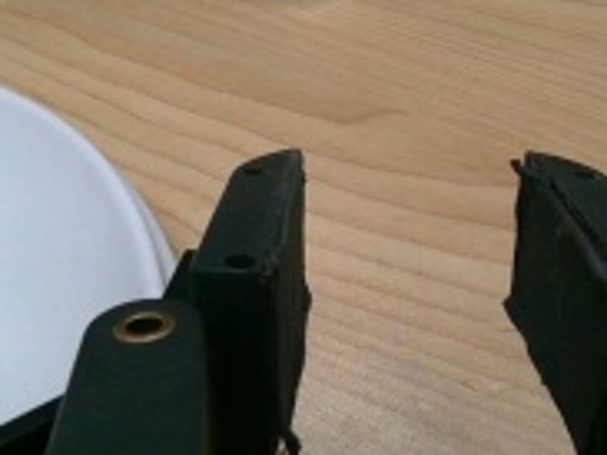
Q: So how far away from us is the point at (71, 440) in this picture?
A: Maybe 5.8 centimetres.
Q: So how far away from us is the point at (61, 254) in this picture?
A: Maybe 15.4 centimetres.
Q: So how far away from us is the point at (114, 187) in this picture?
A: Maybe 15.1 centimetres.
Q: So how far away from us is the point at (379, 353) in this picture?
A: Maybe 14.8 centimetres.
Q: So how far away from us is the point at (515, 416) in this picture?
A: Maybe 13.7 centimetres.
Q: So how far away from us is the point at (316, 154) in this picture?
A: Maybe 19.1 centimetres.
